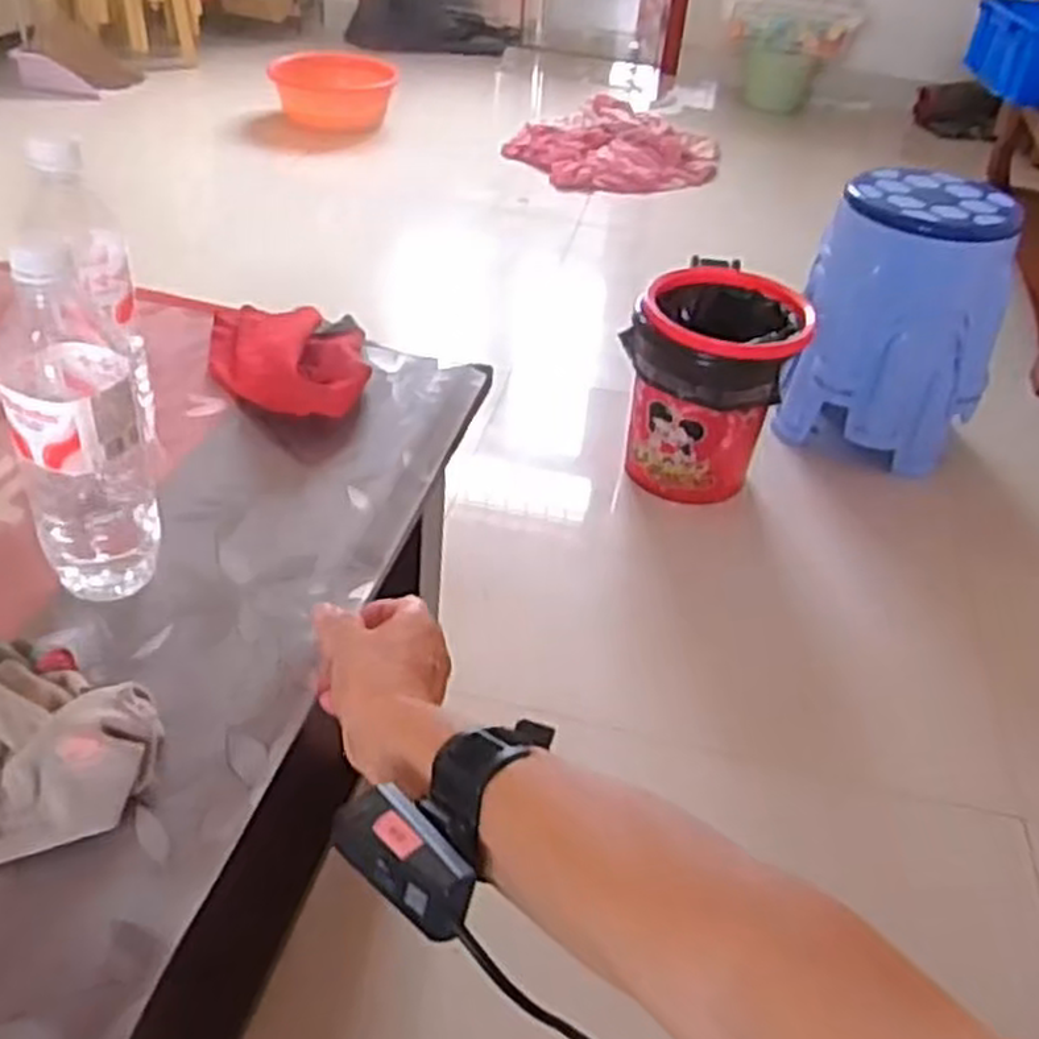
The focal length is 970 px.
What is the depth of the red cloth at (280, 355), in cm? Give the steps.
Edge pixels: (208, 367), (370, 367)
Real size ≈ 14.4 cm
Size in pixels = 370 − 208 = 162 px
Depth = focal length × real size / size in pixels = 970 × 14.4 / 162 = 86.2 cm
